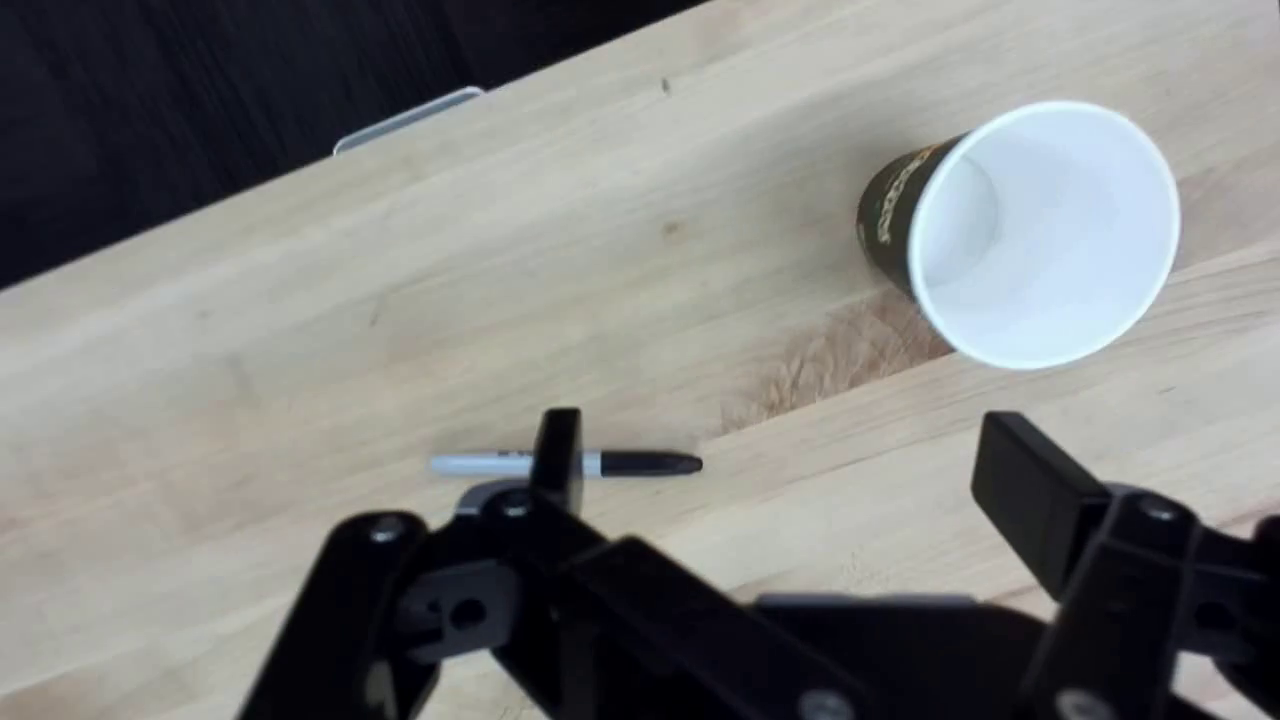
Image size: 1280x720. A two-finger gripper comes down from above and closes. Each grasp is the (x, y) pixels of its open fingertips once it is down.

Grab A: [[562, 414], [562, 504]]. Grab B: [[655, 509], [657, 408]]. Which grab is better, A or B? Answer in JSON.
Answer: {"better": "B", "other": "misses"}

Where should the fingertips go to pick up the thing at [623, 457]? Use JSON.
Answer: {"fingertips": [[570, 462], [729, 458]]}

